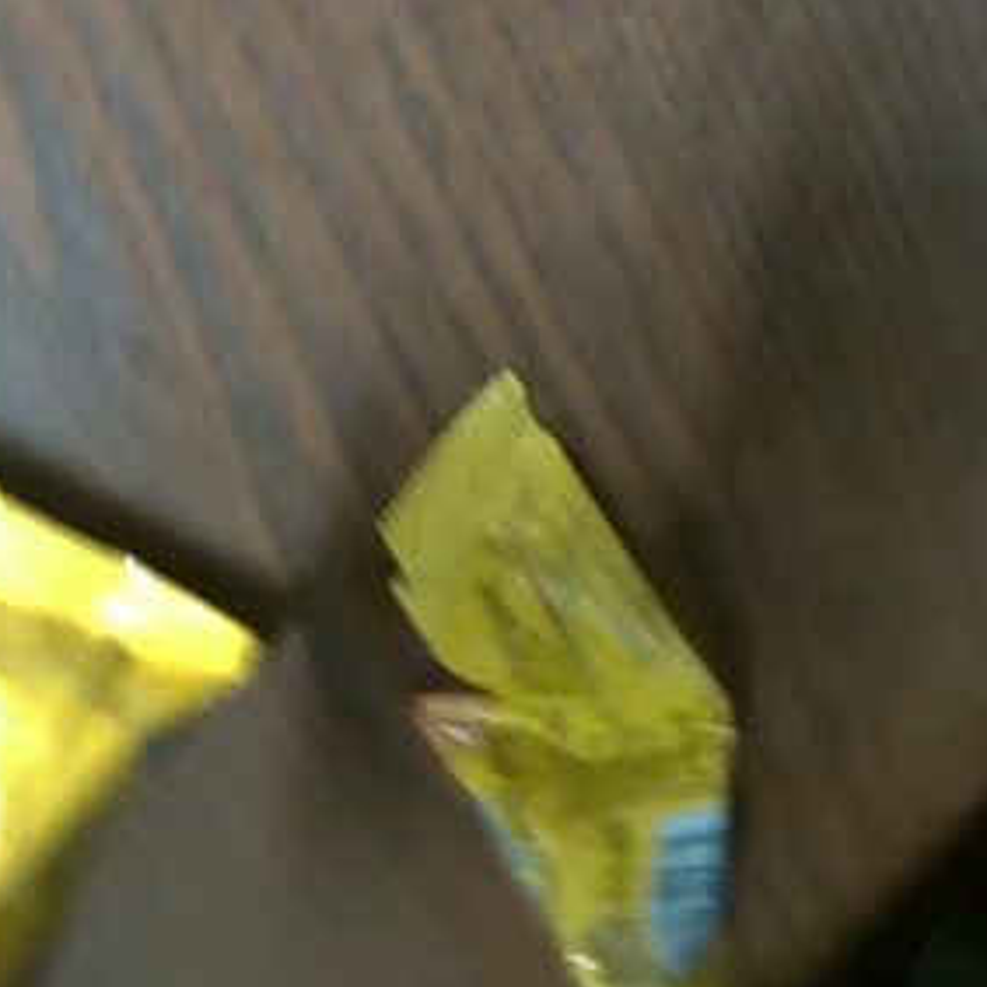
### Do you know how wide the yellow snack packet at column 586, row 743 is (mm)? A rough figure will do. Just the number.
42

